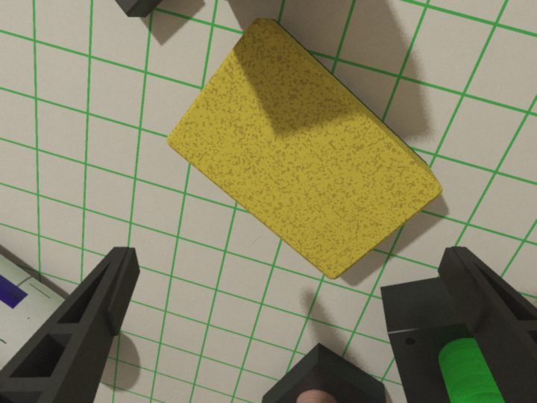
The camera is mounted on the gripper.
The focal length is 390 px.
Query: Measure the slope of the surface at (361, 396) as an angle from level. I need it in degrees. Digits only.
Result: 1
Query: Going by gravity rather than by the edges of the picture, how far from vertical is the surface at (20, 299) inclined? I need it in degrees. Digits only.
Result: 12
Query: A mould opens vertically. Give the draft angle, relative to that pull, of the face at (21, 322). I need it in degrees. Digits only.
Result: 34
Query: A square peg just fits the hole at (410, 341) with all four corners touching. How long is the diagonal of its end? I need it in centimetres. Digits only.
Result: 0.5
